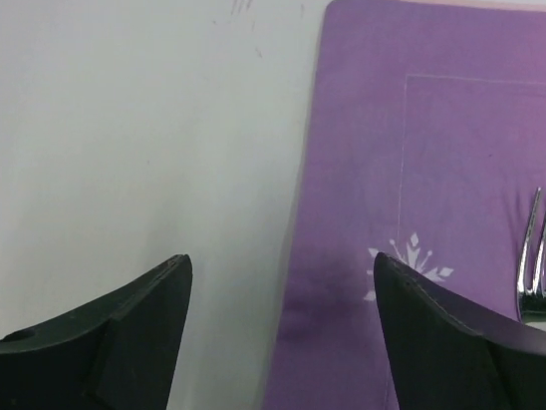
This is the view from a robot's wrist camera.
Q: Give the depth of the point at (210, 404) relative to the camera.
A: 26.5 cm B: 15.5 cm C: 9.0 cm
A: B: 15.5 cm
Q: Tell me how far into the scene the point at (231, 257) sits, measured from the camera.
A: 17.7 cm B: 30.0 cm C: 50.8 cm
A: A: 17.7 cm
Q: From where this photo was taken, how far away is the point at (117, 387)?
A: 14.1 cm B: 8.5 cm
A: B: 8.5 cm
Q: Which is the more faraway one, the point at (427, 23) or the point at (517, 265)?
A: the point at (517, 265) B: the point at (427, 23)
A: B: the point at (427, 23)
